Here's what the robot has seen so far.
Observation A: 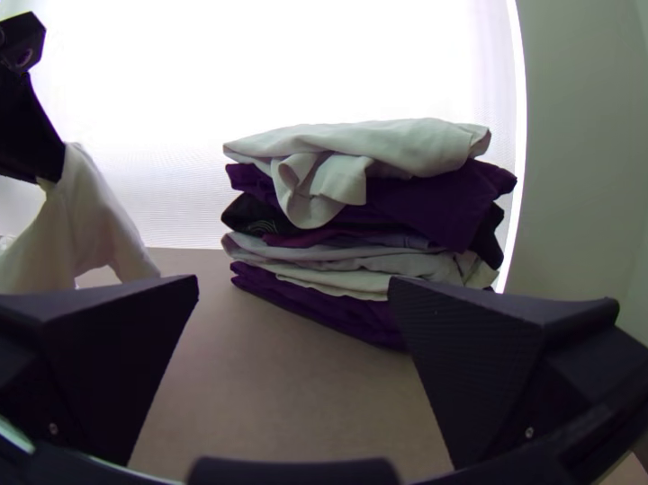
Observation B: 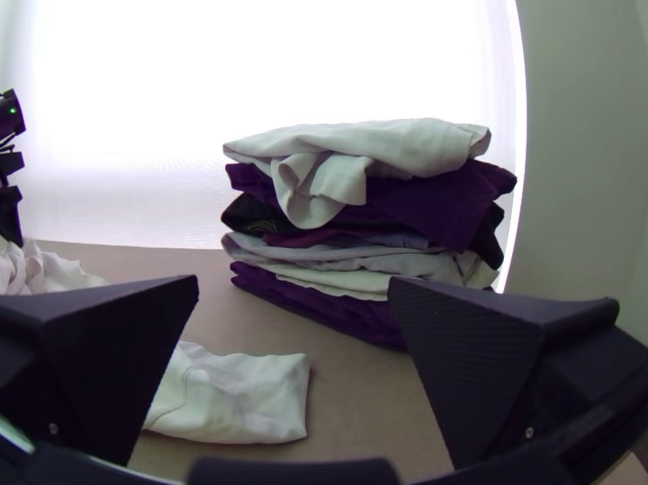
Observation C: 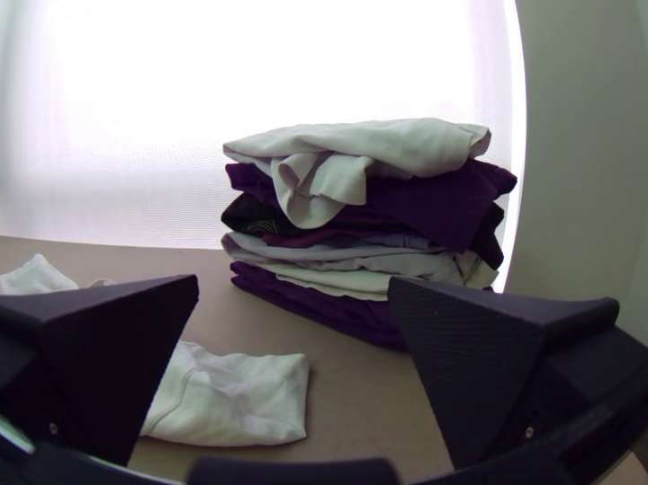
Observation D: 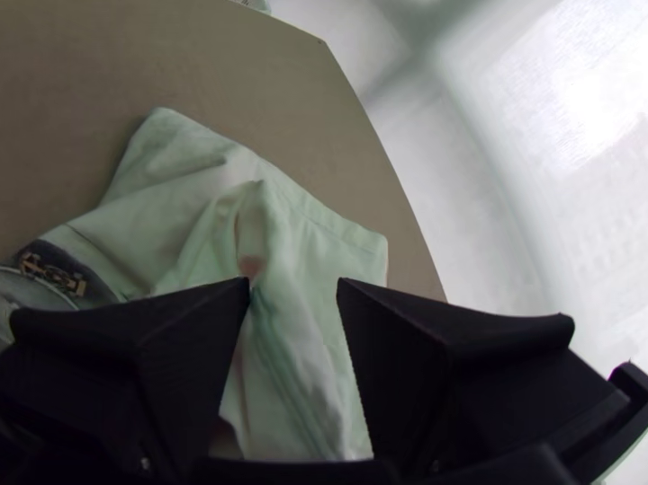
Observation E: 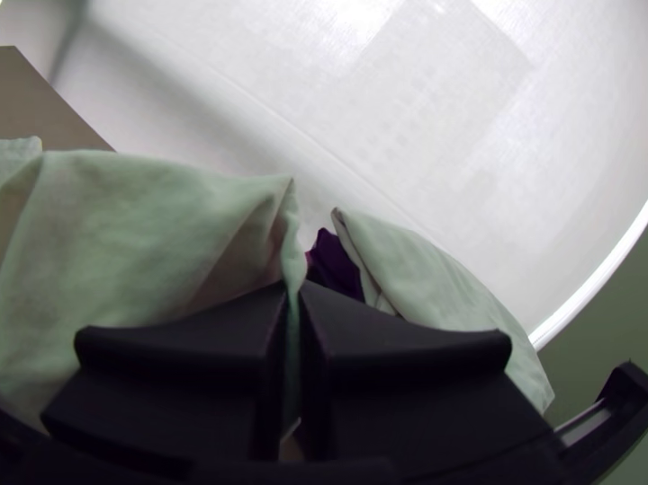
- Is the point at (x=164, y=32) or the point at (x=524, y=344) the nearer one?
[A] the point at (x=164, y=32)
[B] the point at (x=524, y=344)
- B
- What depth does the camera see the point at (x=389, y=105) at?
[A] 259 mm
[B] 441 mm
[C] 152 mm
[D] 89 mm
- B
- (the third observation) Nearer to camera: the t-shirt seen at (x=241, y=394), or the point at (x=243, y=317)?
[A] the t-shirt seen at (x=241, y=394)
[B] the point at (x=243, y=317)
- A
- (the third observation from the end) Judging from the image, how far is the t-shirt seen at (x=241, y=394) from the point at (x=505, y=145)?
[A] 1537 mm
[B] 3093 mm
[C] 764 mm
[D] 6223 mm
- C
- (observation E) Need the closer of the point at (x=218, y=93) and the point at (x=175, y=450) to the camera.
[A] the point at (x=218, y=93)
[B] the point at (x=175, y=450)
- B
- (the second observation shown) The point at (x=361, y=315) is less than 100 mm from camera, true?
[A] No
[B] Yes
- A
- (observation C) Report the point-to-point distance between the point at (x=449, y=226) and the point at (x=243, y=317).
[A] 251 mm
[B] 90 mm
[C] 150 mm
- A
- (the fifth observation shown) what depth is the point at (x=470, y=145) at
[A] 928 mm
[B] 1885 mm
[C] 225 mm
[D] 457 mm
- D
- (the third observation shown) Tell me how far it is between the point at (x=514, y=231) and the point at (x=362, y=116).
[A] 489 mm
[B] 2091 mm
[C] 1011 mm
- A
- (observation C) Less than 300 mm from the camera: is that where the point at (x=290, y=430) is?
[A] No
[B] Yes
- B
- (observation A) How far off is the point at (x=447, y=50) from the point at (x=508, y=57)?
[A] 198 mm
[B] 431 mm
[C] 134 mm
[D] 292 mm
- A
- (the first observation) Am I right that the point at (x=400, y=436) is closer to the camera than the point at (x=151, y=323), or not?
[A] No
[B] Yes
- A
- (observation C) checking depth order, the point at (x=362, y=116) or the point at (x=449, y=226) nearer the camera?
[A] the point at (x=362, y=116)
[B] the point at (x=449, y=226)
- B
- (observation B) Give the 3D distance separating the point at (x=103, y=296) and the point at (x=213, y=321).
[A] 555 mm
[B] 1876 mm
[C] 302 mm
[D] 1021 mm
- C
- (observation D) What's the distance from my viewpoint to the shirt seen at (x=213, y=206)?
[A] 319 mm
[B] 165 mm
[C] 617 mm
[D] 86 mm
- B
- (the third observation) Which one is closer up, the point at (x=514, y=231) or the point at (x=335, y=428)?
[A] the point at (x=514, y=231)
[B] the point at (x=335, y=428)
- B
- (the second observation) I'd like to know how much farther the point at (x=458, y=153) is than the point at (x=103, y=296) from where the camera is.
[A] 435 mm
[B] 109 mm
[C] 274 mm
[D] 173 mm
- D
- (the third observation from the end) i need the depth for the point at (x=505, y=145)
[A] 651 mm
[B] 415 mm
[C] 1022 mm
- A
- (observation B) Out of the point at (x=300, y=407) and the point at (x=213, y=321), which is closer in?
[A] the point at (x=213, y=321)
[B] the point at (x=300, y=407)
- B
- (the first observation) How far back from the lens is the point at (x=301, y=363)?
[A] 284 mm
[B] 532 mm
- A
